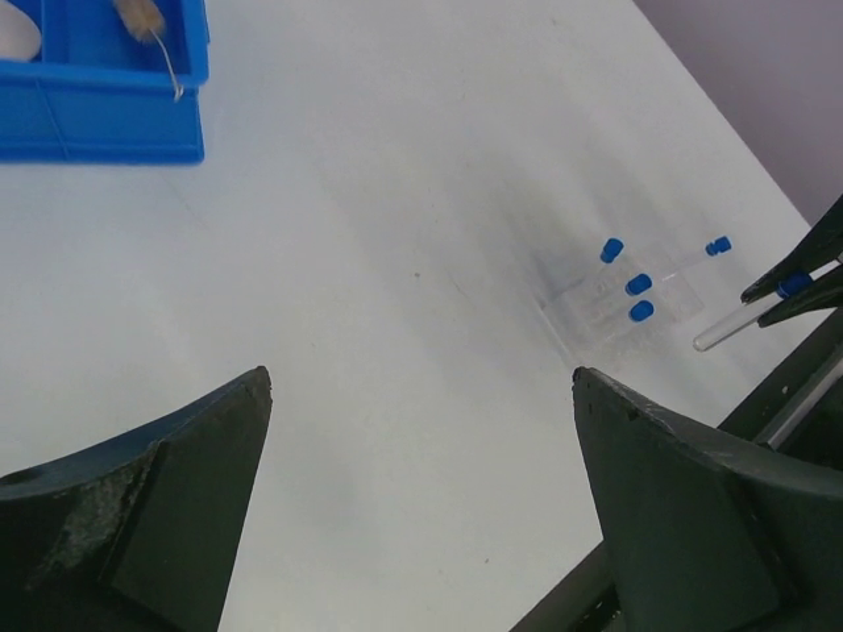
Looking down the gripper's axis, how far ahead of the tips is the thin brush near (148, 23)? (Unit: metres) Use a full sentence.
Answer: The approach depth from the fingertips to the thin brush near (148, 23) is about 0.310 m.
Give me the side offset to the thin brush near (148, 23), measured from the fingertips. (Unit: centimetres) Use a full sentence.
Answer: To line the gripper up with the thin brush near (148, 23), it needs to move 19.3 cm to the left.
